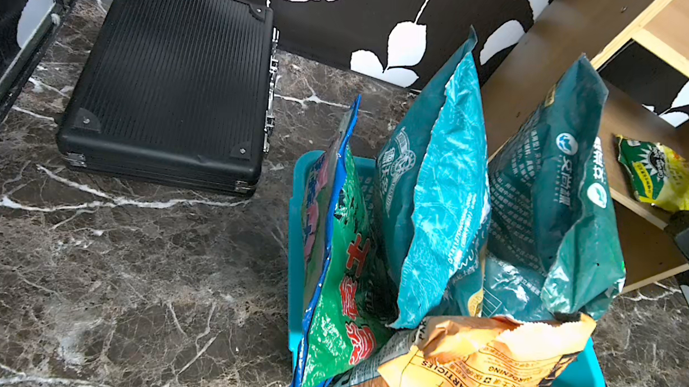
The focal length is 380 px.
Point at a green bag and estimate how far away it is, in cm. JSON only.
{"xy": [555, 261], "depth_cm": 25.4}
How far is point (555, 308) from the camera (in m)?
0.250
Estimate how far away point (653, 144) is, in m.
0.516
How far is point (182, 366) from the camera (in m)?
0.363
